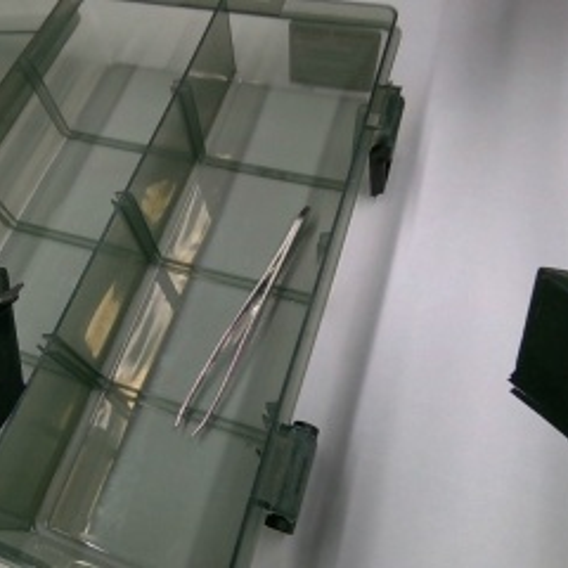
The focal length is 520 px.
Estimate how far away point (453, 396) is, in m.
0.157
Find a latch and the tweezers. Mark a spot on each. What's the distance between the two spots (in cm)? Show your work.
Latch: pixel (292, 443), depth ≈ 12.5 cm
Tweezers: pixel (233, 339), depth ≈ 17.3 cm
Difference across the image ≈ 2.5 cm
Depth difference = 17.3 - 12.5 = 4.8 cm
Distance = √(difference across the image² + depth difference²) = √(2.5² + 4.8²) = 5.4 cm
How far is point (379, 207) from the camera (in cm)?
18.9
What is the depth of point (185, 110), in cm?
18.2
